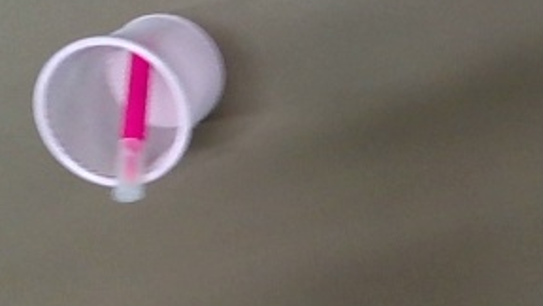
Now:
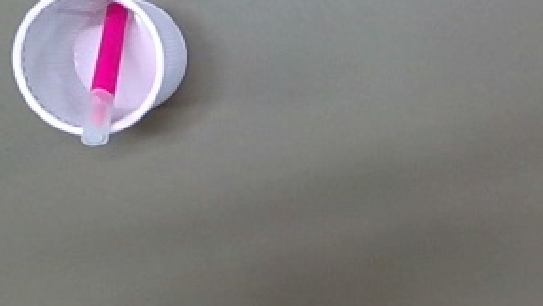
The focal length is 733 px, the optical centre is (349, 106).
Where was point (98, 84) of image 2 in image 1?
[127, 133]
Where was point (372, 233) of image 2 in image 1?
[436, 230]
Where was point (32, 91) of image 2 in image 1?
[62, 144]
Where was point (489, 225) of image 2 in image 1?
out of view
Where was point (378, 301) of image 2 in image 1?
[448, 294]
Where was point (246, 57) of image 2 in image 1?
[285, 63]
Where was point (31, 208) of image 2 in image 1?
[96, 226]
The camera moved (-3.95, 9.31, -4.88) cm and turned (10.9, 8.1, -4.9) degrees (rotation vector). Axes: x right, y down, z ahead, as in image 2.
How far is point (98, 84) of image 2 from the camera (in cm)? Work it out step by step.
Same point in image 1: (127, 133)
Lens distortion: small
With the camera's turn undone = (127, 133) rotated by (-10.9, -8.1, 4.9) degrees = (-7, 255)
Shift in y = 255 - 84 = 171 px
Pixels from centre = 255 - 106 = 149 px
Depth = (focal length * move down - pixels from centre * move ahead) / shift = (733 * 9.31 - 149 * (-4.88)) / 171 = (6824.23 - (-727.12)) / 171 = 7551.35 / 171 = 44.2 cm
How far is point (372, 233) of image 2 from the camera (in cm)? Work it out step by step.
Same point in image 1: (436, 230)
Lens distortion: small
With the camera's turn undone = (436, 230) rotated by (-10.9, -8.1, 4.9) degrees = (316, 382)
Shift in y = 382 - 233 = 149 px
Pixels from centre = 382 - 106 = 276 px
Depth = (focal length * move down - pixels from centre * move ahead) / shift = (733 * 9.31 - 276 * (-4.88)) / 149 = (6824.23 - (-1346.88)) / 149 = 8171.11 / 149 = 54.8 cm
